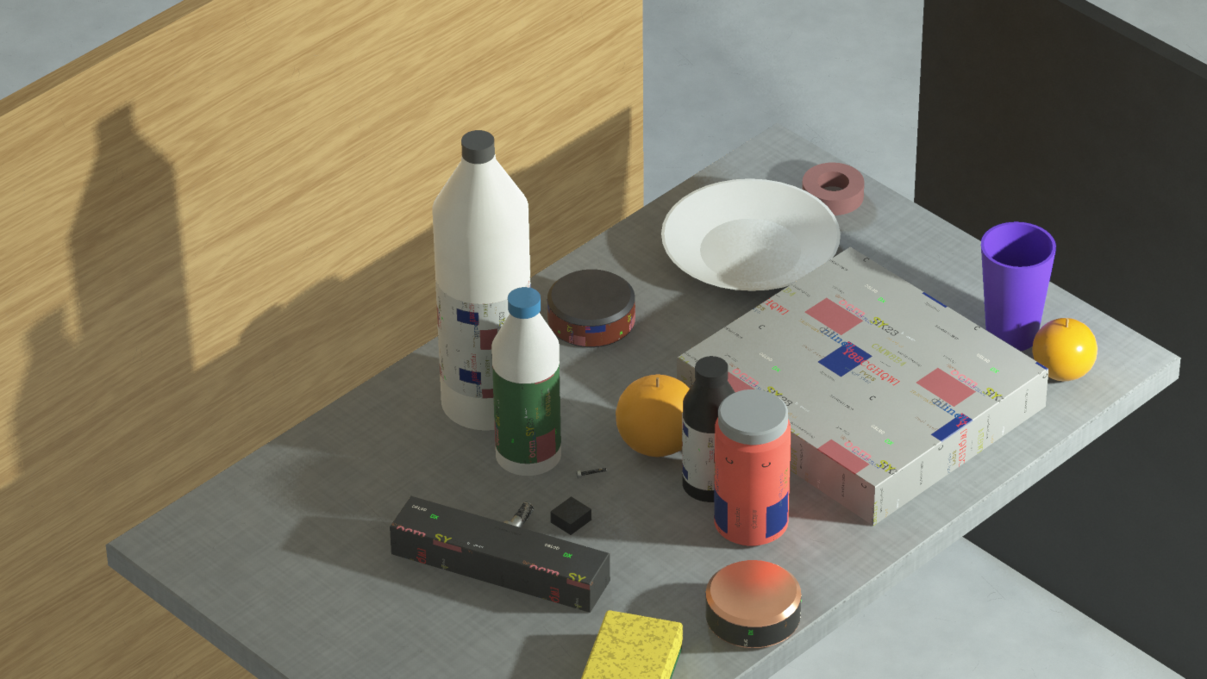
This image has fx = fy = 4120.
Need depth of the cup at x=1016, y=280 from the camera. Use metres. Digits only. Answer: 3.9
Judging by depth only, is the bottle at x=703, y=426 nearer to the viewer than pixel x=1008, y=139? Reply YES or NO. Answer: YES
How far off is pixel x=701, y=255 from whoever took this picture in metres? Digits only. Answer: 4.1
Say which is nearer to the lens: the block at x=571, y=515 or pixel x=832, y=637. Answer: block at x=571, y=515
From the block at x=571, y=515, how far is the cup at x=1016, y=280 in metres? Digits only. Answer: 0.5
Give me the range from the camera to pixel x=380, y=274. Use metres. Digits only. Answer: 4.2
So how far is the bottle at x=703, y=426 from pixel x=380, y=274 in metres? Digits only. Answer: 0.6
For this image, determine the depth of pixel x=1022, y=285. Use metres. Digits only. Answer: 3.9
